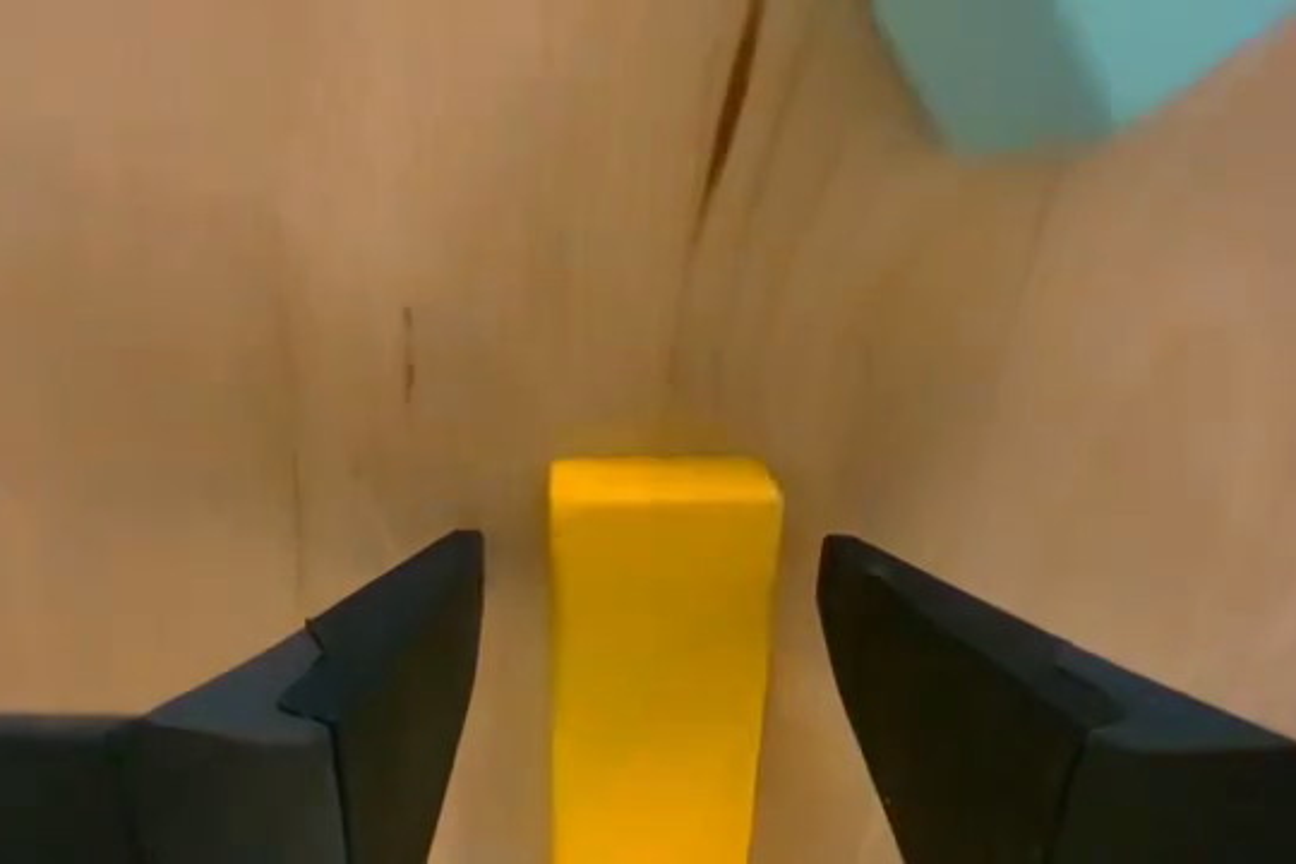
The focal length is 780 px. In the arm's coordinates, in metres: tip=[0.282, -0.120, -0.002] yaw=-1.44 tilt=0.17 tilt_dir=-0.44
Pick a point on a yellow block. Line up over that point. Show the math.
Yellow block: pixel (663, 627)
Going straight down, the gripper lands at: (652, 574)
Error right in the image ~ 0.000 m
Error up in the image ~ -0.003 m
Image right, in the arm's axes = (cos(yaw), sin(yaw)) = (cos(-1.44), sin(-1.44)) = (0.130, -0.991)
Image up, in the arm's axes = (-sin(yaw), cos(yaw)) = (0.991, 0.130)
Move = error right * image right + error up * image up = 0.000 * (0.130, -0.991) + (-0.003) * (0.991, 0.130) = (-0.003, 0.000) m
Goal = tip + move = (0.282, -0.120) + (-0.003, 0.000) = (0.279, -0.120) m
Distance to move = sqrt((-0.003)**2 + 0.000**2) = 0.003 m
Lined up already (within 0.02 m)? 0.003 < 0.02, so yes
